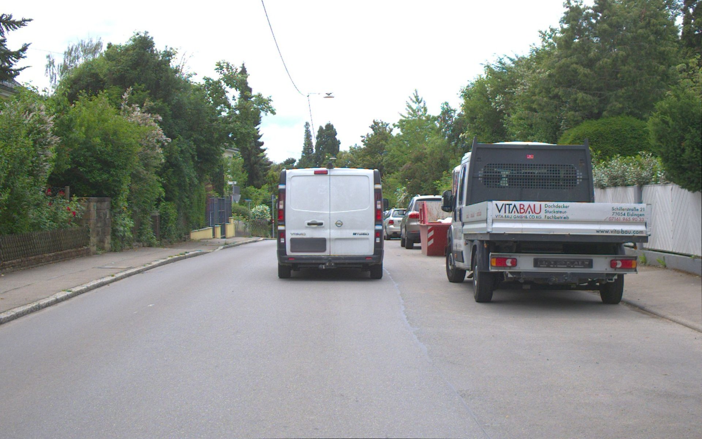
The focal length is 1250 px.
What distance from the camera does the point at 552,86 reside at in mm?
34254

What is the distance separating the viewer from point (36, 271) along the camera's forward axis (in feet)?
73.2

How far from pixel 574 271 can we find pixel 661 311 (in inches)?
47.5

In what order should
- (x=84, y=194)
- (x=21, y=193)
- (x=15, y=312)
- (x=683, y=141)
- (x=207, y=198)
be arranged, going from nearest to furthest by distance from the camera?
(x=15, y=312), (x=683, y=141), (x=21, y=193), (x=84, y=194), (x=207, y=198)

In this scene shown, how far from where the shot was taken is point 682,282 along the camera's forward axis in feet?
63.6

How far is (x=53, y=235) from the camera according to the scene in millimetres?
25573

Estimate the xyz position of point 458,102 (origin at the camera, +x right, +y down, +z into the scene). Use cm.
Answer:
(457, -462, 5208)

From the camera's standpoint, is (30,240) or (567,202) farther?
(30,240)

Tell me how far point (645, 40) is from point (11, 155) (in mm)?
17599

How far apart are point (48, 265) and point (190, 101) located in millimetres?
21669

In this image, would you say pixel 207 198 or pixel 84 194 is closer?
pixel 84 194

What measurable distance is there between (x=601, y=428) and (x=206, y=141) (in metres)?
37.8

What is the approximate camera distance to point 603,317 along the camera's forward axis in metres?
15.2

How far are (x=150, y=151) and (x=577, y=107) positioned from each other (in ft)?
39.6

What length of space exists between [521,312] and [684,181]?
25.7 ft

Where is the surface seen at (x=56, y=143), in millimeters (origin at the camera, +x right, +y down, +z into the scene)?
(-5876, -1432, 25183)

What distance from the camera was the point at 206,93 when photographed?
150ft

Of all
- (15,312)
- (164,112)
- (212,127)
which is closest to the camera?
(15,312)

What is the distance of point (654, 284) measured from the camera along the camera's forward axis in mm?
19345

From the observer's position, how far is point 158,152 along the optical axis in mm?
36736

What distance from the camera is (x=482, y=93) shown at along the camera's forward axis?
4448cm

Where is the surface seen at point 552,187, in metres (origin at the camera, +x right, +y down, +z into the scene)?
(3.12, -0.42, 19.18)
